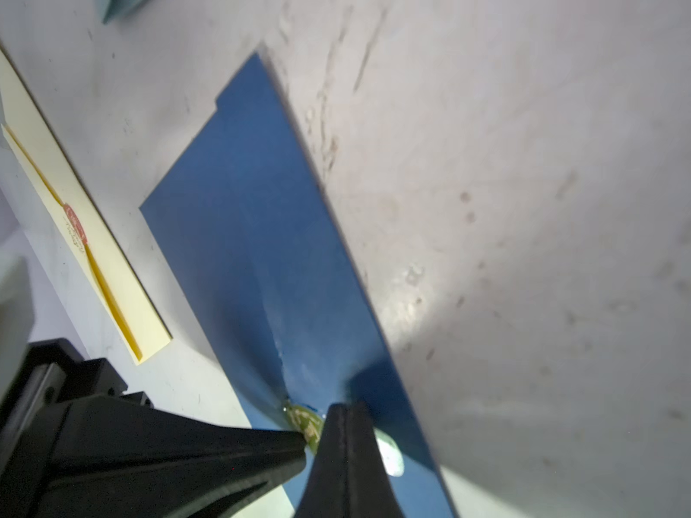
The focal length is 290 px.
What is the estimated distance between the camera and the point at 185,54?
0.084 meters

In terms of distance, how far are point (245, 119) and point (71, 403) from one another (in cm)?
10.8

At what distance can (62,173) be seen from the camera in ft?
0.637

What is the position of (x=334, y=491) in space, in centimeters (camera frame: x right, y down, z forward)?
(-0.2, 4.6, 6.2)

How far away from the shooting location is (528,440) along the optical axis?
2.61 inches

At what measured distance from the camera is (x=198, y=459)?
0.334 ft

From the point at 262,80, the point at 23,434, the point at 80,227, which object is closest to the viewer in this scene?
the point at 262,80

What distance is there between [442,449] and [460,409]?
0.67 inches

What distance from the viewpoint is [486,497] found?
80 mm

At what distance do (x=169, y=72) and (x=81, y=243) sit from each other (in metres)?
0.208

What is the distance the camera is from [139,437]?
3.89 inches

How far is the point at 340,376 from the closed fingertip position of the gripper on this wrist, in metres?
0.013

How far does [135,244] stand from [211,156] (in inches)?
4.29

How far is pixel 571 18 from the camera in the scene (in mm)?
39

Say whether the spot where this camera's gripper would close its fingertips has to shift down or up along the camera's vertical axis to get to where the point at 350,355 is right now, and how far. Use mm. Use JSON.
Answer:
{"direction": "up", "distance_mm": 21}

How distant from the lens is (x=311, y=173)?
0.074 meters

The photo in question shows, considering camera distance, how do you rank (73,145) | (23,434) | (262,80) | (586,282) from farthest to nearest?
(73,145) → (23,434) → (262,80) → (586,282)

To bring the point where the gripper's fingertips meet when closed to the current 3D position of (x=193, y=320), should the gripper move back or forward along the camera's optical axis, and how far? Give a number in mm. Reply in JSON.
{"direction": "forward", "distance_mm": 61}

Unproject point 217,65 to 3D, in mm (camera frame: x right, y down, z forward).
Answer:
(-35, -50, 78)

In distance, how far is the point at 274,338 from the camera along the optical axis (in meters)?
0.114

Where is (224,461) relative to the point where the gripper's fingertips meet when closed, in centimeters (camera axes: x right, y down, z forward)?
(-4.3, 1.8, 0.8)

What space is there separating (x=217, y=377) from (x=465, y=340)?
14.9cm

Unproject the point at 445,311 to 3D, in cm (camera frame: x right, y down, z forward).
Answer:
(2.3, 1.1, 6.6)

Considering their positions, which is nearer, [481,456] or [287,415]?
[481,456]

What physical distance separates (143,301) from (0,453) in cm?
11.2

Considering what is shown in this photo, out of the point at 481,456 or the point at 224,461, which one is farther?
the point at 224,461

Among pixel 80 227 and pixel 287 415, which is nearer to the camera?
pixel 287 415
